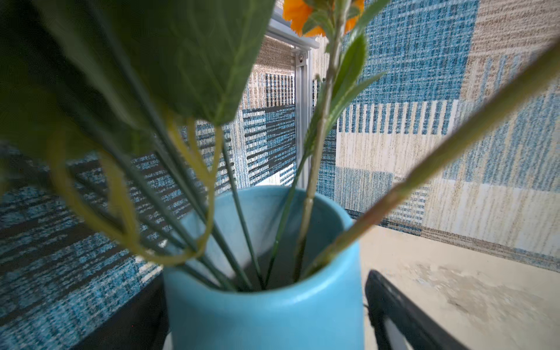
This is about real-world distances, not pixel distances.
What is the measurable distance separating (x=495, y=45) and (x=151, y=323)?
524 millimetres

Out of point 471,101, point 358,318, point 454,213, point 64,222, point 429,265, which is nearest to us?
point 358,318

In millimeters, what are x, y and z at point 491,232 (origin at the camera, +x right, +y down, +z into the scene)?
(427, 114, 376)

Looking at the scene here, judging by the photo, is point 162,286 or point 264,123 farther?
point 264,123

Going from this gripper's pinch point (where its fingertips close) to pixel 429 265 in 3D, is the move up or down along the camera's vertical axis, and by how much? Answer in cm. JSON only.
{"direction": "down", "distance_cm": 9.8}

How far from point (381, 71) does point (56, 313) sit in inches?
22.70

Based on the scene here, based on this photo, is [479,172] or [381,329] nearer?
[381,329]

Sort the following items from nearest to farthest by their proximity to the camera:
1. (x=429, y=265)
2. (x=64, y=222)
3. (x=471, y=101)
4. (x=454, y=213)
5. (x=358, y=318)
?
(x=358, y=318), (x=64, y=222), (x=429, y=265), (x=471, y=101), (x=454, y=213)

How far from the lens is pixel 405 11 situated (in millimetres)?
357

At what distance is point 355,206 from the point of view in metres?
0.517

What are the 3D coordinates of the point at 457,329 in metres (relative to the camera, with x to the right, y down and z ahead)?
(0.225, 0.179, 0.235)

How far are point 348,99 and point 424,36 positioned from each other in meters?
0.395

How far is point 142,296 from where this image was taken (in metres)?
0.074

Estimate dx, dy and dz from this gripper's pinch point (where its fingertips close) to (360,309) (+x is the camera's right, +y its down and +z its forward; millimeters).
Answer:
(32, -7, -28)

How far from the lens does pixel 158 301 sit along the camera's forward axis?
3.16 inches

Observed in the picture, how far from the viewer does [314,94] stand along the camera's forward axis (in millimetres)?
498

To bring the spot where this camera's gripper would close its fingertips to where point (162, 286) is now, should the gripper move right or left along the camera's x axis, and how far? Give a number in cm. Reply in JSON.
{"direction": "left", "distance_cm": 4.3}

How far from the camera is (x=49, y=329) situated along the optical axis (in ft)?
0.586

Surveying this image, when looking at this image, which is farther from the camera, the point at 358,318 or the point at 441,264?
the point at 441,264

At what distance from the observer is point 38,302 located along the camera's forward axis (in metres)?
0.171

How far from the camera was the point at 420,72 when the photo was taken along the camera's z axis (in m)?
0.370

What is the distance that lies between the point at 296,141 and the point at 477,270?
40.4cm

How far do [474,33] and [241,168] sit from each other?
0.441m

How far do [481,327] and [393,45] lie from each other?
0.428 m

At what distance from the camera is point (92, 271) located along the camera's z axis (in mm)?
200

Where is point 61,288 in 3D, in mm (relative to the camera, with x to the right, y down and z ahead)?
(-194, 105, 183)

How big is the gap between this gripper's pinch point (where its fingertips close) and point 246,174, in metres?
0.296
